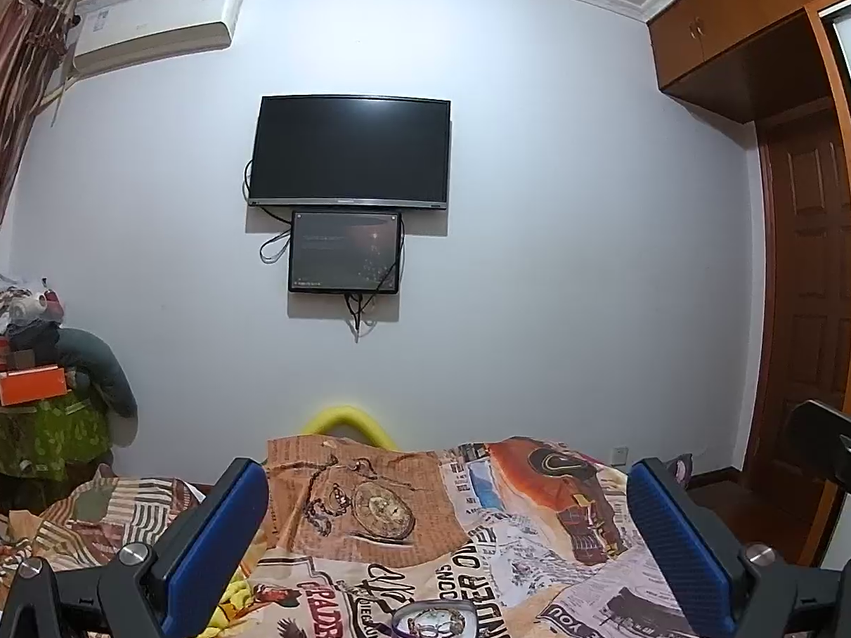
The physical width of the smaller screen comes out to 0.40 meters.
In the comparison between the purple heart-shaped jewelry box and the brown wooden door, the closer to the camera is the purple heart-shaped jewelry box.
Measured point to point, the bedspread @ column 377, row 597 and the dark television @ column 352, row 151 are 1.40 meters apart.
